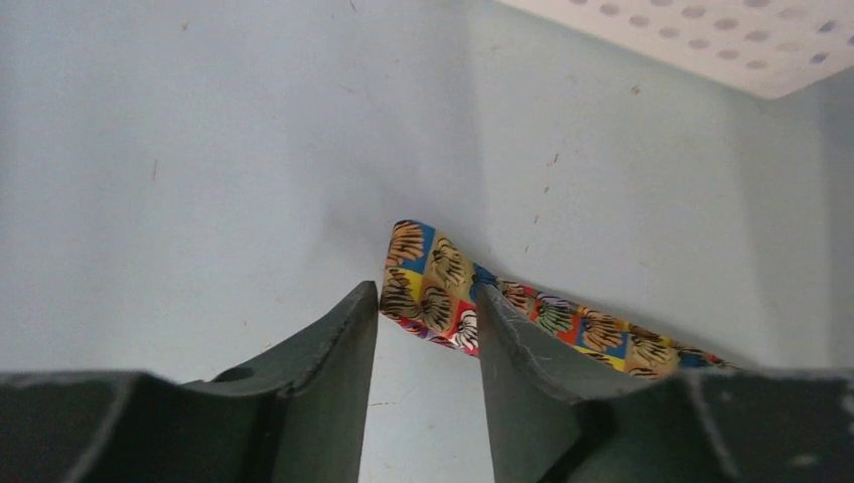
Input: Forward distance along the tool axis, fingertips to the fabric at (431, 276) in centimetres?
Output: 0.9cm.
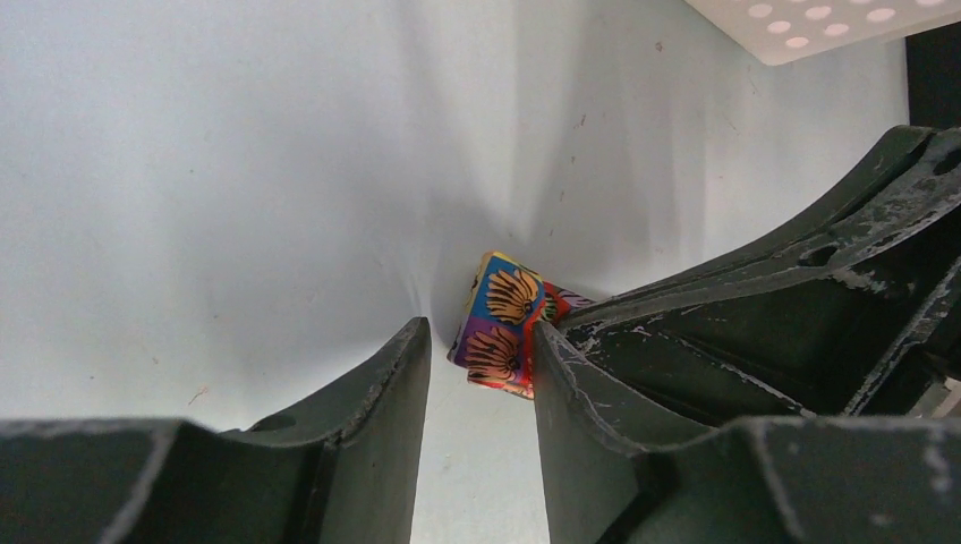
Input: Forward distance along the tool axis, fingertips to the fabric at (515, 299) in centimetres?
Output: 1.1cm.
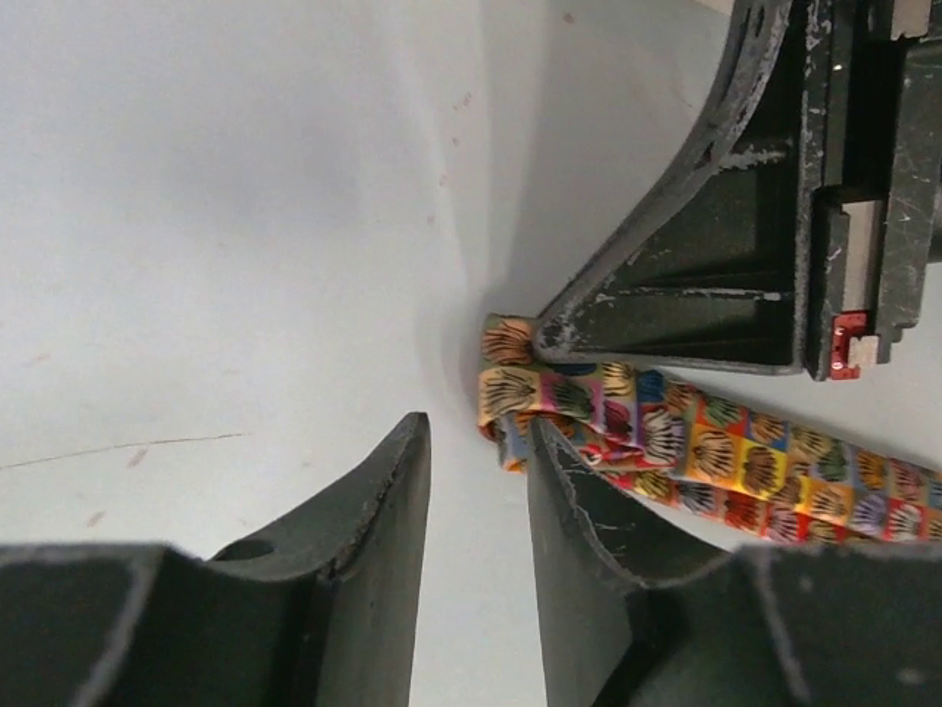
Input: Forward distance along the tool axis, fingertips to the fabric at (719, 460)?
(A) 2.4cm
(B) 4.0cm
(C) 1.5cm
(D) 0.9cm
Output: (B) 4.0cm
